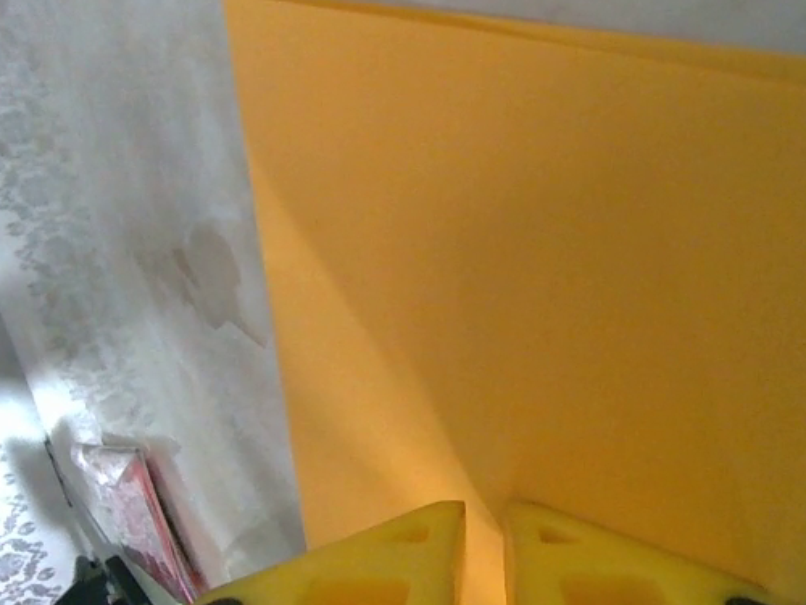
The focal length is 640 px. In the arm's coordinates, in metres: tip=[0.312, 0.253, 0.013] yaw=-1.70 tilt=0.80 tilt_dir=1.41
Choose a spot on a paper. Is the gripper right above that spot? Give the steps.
Paper: at (634, 294)
Going straight down, the gripper lands at: (496, 528)
Gap right in the picture ≈ 0.018 m
Gap up in the picture ≈ 0.045 m
Picture right, in the arm's axes = (cos(yaw), sin(yaw)) = (cos(-1.70), sin(-1.70)) = (-0.129, -0.992)
Picture up, in the arm's axes = (-sin(yaw), cos(yaw)) = (0.992, -0.129)
Move = gap right * picture right + gap up * picture up = 0.018 * (-0.129, -0.992) + 0.045 * (0.992, -0.129) = (0.042, -0.024) m
Goal = tip + move = (0.312, 0.253) + (0.042, -0.024) = (0.354, 0.229) m
Length of the move = sqrt(0.042^2 + (-0.024)^2) = 0.048 m
Lined up (within 0.02 m)? 0.048 >= 0.02, so no
